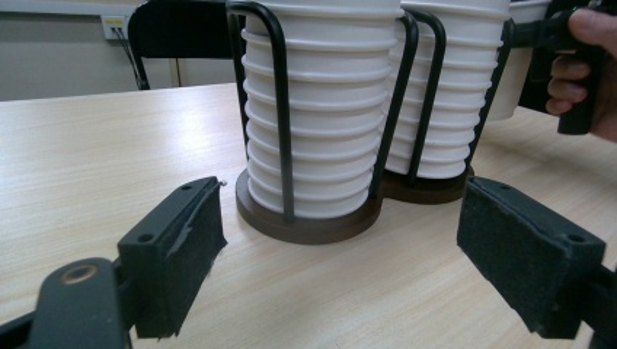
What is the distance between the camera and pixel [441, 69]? 8.1 inches.
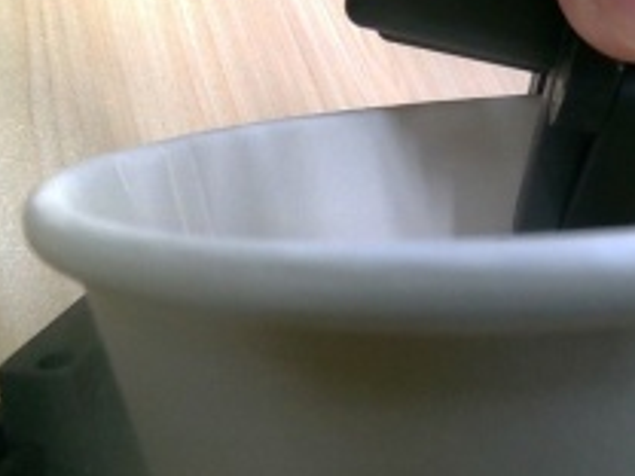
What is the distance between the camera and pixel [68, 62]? 7.6 inches.
